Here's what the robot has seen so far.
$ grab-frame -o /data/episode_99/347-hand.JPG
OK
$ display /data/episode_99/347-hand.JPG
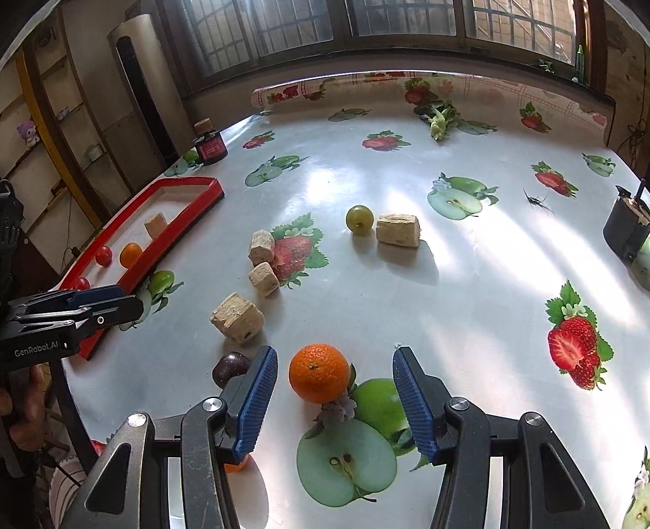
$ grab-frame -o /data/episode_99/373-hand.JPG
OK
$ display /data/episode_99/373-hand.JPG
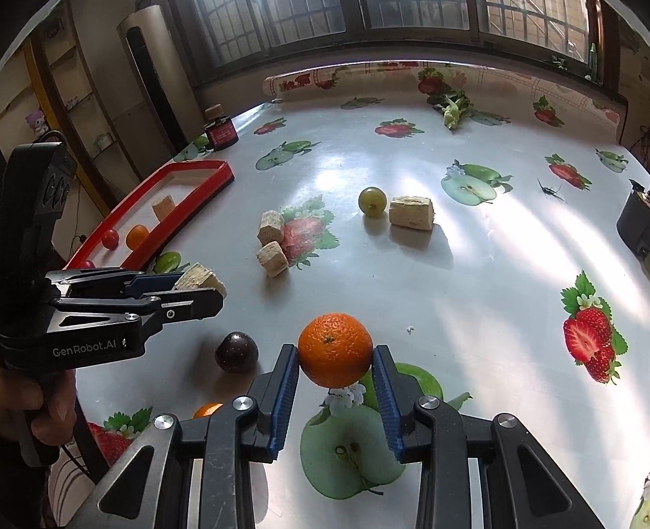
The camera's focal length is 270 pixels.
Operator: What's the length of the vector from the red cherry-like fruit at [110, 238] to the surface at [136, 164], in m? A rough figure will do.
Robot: 1.93
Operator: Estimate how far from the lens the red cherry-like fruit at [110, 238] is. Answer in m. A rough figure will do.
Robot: 0.32
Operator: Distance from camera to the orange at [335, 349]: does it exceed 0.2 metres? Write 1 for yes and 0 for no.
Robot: 0
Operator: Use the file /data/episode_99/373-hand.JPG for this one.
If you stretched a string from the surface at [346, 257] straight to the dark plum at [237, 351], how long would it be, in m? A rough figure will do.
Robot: 0.11
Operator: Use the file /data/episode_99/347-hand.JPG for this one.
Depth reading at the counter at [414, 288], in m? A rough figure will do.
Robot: 0.20
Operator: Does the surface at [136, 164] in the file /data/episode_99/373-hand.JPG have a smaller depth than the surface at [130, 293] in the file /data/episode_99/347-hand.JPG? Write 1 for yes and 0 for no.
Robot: 0
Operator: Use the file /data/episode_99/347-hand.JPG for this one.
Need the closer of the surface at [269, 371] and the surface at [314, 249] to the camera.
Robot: surface at [269, 371]
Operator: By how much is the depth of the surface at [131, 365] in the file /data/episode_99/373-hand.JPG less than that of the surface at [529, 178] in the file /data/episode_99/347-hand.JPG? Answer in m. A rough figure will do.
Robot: 0.08
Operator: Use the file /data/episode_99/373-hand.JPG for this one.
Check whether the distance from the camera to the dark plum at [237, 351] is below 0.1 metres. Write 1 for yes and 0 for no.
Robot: 0
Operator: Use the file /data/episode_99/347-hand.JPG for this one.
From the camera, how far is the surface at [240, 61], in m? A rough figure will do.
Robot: 1.47
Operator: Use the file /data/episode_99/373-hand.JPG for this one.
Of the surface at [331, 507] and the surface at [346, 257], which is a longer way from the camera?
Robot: surface at [346, 257]
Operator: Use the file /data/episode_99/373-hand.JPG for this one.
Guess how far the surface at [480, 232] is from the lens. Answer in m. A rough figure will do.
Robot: 0.20
